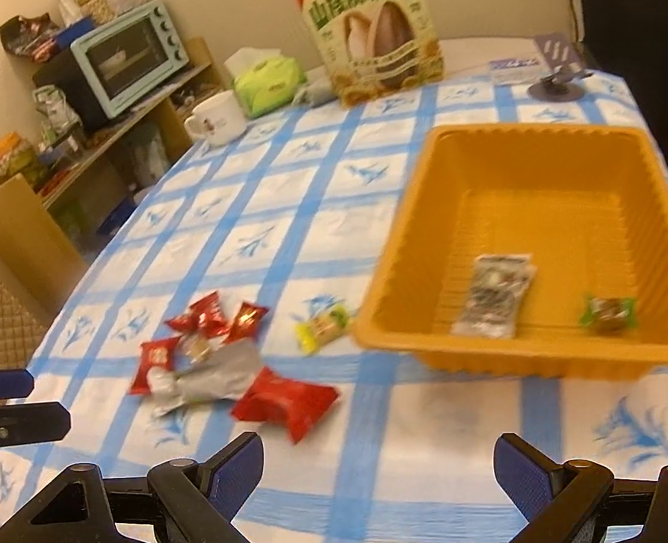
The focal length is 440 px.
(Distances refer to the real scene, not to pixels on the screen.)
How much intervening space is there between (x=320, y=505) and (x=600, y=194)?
37.6 cm

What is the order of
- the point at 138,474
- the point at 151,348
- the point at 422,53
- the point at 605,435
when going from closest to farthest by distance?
the point at 605,435 < the point at 138,474 < the point at 151,348 < the point at 422,53

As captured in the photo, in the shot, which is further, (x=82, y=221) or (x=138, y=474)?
(x=82, y=221)

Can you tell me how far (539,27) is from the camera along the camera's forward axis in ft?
3.659

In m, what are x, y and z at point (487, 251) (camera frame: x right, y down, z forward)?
(0.132, -0.020, 0.377)

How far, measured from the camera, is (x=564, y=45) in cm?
52.8

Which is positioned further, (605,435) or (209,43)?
(209,43)

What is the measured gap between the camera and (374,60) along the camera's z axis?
684 mm

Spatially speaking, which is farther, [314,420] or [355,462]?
[314,420]

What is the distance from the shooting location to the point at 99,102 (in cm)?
118.5

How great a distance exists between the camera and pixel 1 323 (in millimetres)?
957

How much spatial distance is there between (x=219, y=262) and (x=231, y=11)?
4.155 feet

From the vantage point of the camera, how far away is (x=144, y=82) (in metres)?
1.336

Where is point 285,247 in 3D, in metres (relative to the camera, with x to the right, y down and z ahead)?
(-0.052, -0.027, 0.484)

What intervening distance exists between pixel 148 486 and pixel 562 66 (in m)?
0.664

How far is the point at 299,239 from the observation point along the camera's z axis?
0.485 metres

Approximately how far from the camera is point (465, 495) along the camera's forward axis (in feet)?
0.768

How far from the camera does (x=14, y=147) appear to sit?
104.1 centimetres

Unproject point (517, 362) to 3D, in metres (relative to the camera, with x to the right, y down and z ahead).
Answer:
(0.114, 0.055, 0.261)

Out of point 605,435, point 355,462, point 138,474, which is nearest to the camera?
point 605,435

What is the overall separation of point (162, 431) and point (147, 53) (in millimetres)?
1450

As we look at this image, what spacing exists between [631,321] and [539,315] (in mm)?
71

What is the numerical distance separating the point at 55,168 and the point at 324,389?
121.5cm
